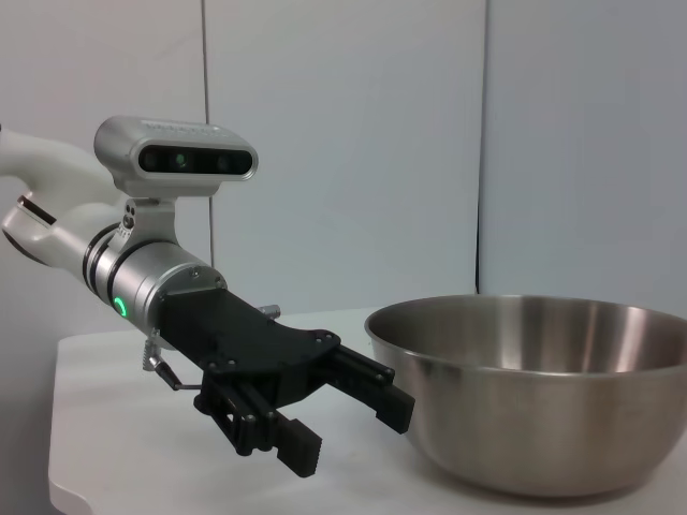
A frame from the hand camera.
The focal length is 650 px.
Prompt: How far away does the bowl at 537,397 sit from the point where this was shot?
1: 168 mm
2: 363 mm
3: 1690 mm
4: 783 mm
Response: 2

Prompt: i need the depth for the spot at pixel 483,292
1: 996 mm
2: 106 mm
3: 472 mm
4: 224 mm
Response: 1

Prompt: What's the camera depth reading for the spot at pixel 578,454?
1: 370 mm
2: 779 mm
3: 537 mm
Response: 1

